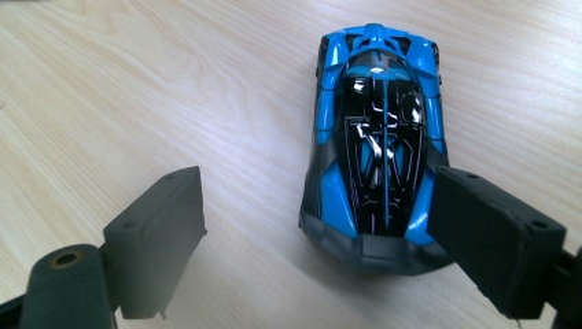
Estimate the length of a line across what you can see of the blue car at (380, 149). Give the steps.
Physical span ≈ 6.2 cm
Edge pixels: (312, 153), (445, 147)
Span in pixels = √((445 - 312)² + (153 - 147)²) = 133 px
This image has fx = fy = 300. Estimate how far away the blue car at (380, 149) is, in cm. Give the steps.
Distance = focal length × physical span / span in pixels = 300 × 6.2 / 133 = 14.0 cm
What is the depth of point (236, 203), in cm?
15.7
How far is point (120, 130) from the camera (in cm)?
18.2
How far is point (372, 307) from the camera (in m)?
0.132
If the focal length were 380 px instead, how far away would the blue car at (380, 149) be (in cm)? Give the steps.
Distance = focal length × physical span / span in pixels = 380 × 6.2 / 133 = 17.7 cm
